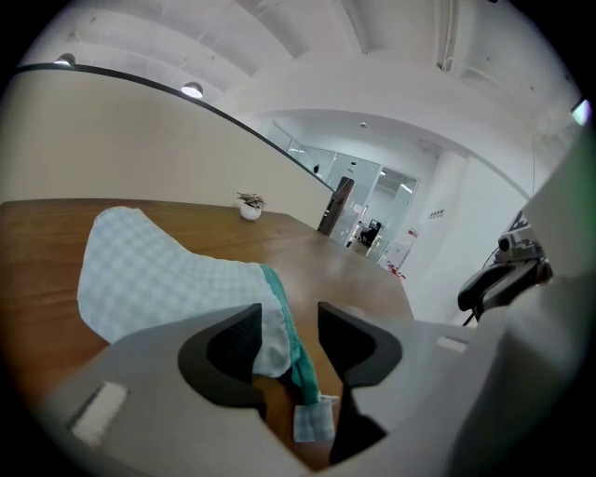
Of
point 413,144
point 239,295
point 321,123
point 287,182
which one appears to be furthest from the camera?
point 321,123

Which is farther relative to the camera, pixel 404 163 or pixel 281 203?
pixel 404 163

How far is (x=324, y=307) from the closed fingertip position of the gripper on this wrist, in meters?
0.025

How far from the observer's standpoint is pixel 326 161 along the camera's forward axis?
11.799 feet

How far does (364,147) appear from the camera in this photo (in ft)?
9.797

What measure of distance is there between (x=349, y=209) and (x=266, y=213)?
3.242m

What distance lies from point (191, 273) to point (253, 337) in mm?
103

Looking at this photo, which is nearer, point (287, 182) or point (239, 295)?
point (239, 295)

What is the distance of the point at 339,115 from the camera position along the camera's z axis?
1.745m

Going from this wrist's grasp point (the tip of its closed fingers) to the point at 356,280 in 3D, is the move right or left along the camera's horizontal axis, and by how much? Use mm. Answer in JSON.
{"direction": "right", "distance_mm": 140}

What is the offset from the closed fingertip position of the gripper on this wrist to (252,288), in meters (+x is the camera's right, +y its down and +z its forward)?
(-0.055, 0.006, 0.038)

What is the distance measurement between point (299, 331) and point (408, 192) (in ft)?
13.347

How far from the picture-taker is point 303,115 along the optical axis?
2.120m

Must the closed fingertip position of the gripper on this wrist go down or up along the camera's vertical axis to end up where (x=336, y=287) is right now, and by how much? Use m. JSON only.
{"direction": "down", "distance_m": 0.046}

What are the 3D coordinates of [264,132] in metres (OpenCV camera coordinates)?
(-0.746, -2.606, 3.034)

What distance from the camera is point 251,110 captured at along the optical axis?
2.559 meters

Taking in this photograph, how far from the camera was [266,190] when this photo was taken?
556 millimetres

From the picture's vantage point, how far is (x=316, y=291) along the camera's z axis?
0.721ft

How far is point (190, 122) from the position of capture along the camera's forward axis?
0.235 metres

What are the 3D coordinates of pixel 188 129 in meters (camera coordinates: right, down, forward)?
(-0.257, -0.260, 0.241)

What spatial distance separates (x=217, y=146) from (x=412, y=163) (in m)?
3.913

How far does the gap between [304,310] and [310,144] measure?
179.95 inches

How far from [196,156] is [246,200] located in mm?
183

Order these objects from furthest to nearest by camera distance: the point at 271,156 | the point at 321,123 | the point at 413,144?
the point at 321,123
the point at 413,144
the point at 271,156

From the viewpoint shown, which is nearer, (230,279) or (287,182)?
(230,279)

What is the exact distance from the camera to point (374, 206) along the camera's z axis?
12.552 feet

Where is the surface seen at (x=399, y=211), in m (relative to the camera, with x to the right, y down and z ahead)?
(2.629, -0.626, 3.025)
